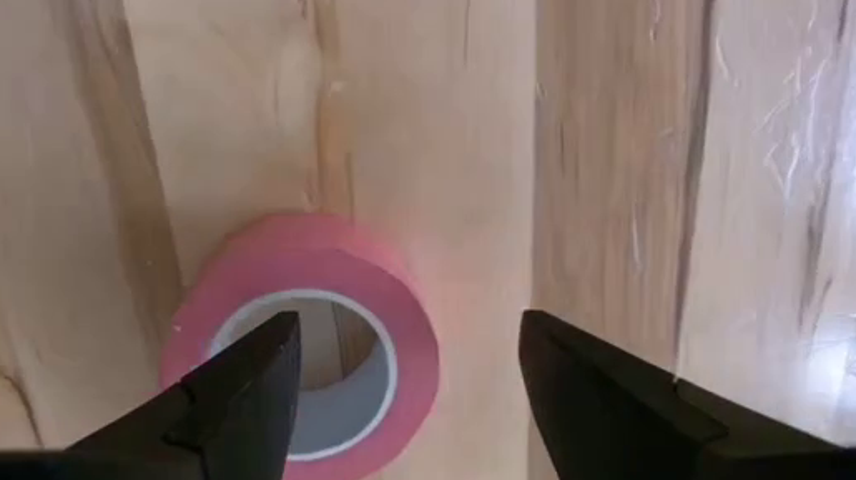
Give the end-effector-frame move to the pink tape roll at (300, 256), all three parts. A rough figure will do. Reply in plain English. Answer: Estimate: 1in to the left, 0in up and 0in forward.
